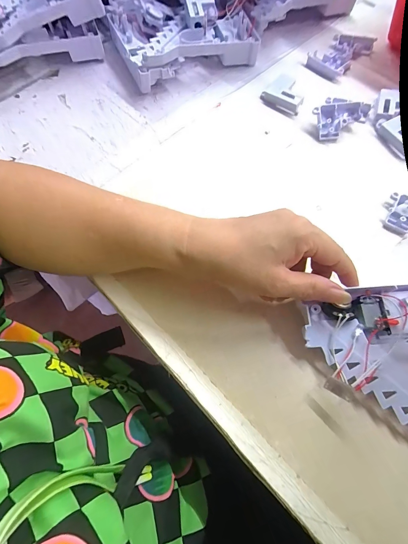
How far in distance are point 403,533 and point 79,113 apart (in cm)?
50.0

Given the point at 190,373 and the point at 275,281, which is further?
the point at 190,373

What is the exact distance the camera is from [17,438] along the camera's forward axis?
0.569 feet

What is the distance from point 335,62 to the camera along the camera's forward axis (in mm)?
356

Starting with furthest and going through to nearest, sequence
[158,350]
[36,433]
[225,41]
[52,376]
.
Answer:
[225,41], [158,350], [52,376], [36,433]

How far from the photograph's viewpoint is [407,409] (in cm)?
20.0

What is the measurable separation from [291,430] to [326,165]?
265 mm

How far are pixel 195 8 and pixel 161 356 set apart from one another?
0.41m

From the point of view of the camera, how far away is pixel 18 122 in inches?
13.94

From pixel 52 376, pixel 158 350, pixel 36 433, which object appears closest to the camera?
pixel 36 433

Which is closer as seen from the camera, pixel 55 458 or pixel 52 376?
pixel 55 458

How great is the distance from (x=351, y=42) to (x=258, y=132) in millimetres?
196

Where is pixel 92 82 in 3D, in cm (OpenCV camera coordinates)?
(-14.8, -25.1, 37.2)

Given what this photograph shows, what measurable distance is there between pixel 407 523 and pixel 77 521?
0.21 m

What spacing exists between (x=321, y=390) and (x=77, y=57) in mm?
492

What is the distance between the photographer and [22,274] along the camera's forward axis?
0.98 meters

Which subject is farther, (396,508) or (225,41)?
(225,41)

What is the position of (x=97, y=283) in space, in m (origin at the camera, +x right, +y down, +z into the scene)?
(-0.099, 0.010, 0.258)

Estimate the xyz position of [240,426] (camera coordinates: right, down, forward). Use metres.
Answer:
(0.028, 0.117, 0.213)

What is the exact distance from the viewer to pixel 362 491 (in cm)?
19.3

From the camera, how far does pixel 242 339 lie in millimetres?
239

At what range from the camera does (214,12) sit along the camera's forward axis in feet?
1.19

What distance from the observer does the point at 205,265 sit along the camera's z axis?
0.652 feet
